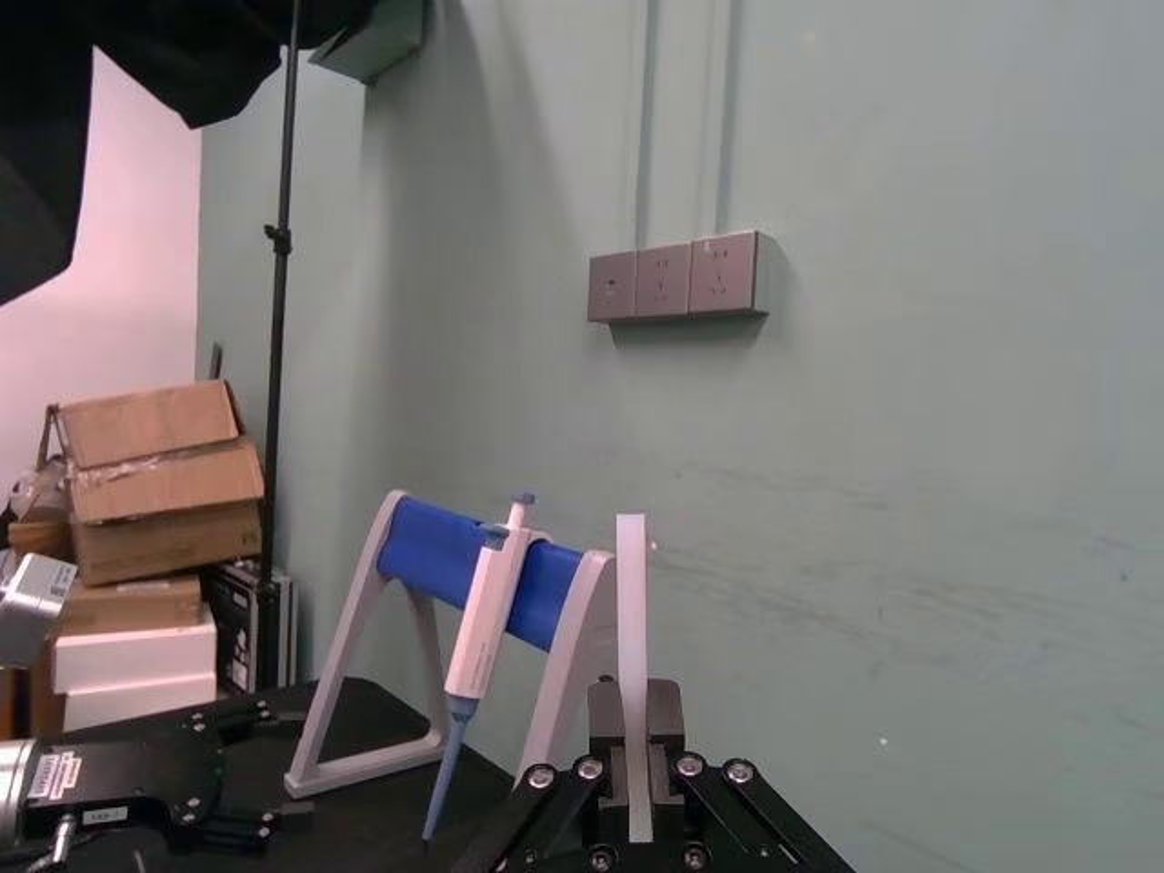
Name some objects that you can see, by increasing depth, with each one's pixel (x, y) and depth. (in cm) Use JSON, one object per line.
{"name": "white pipette", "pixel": [484, 621], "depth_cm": 49.1}
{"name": "black cloth", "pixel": [373, 826], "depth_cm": 59.5}
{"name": "wall power socket", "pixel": [730, 273], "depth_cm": 79.0}
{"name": "wall power socket", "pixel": [662, 286], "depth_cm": 86.1}
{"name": "black cloth", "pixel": [206, 60], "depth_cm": 108.5}
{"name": "white box", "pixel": [80, 662], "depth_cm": 150.7}
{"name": "white box", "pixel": [84, 708], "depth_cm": 151.4}
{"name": "cardboard box", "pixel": [175, 602], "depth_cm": 162.4}
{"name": "cardboard box", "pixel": [166, 481], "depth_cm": 165.7}

